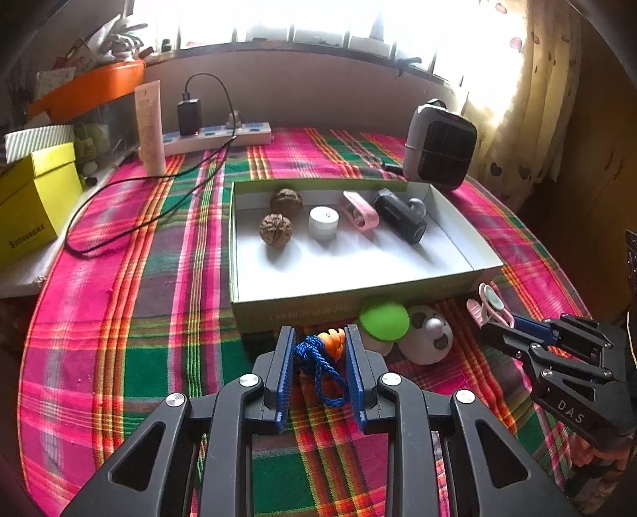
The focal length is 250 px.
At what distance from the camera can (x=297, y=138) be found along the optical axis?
17.27 inches

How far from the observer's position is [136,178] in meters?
0.256

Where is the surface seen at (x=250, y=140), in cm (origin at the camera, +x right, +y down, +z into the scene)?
(-12.1, -22.9, 38.0)

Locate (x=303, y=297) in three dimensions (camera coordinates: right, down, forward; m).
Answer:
(-0.009, 0.016, 0.140)

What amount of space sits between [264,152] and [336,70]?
350mm

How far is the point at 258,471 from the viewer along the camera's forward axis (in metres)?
0.099

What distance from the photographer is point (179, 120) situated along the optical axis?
328mm

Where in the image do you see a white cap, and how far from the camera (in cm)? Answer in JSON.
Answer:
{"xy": [323, 222], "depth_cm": 21.7}

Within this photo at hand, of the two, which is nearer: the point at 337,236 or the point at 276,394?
the point at 276,394

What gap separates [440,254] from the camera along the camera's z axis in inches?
9.50

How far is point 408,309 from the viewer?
17.2 centimetres

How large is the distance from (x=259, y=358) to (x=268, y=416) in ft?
0.099

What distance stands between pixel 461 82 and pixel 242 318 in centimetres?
91.0

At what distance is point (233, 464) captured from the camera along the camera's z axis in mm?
43

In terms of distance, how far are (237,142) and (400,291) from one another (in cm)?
37.7

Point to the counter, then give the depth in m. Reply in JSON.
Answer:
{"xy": [119, 318], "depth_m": 0.144}

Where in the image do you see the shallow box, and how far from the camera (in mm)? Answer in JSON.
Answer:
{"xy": [457, 255], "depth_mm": 246}

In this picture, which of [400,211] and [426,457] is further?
[400,211]

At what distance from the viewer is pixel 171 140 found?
1.117ft

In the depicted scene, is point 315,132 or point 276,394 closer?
point 276,394
